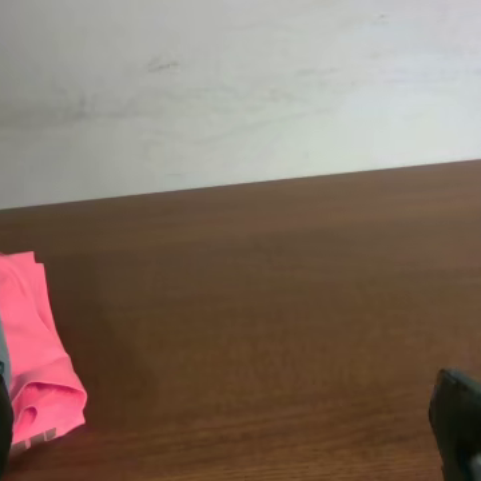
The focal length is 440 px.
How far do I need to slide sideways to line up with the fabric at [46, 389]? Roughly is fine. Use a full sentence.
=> I need to move sideways to line up with the fabric at [46, 389], and the move is 4 inches left.
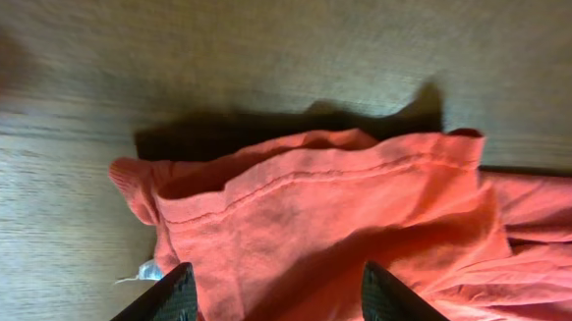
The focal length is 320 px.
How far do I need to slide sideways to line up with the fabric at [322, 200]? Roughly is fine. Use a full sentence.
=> I need to move sideways to line up with the fabric at [322, 200], and the move is 1 inch right.
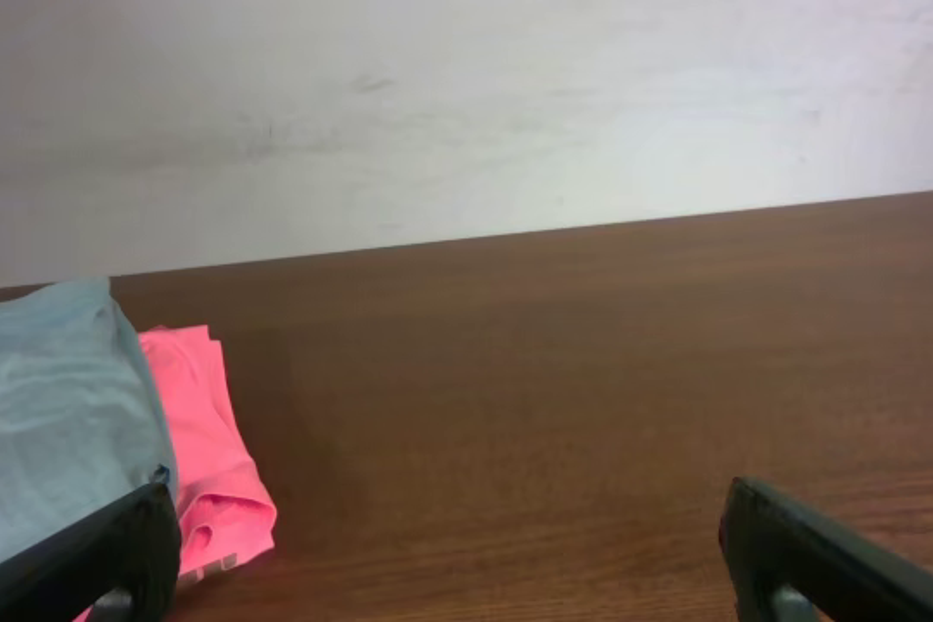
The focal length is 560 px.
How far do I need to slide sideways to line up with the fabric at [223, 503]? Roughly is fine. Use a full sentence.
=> I need to move sideways to line up with the fabric at [223, 503], and the move is 4 inches left.
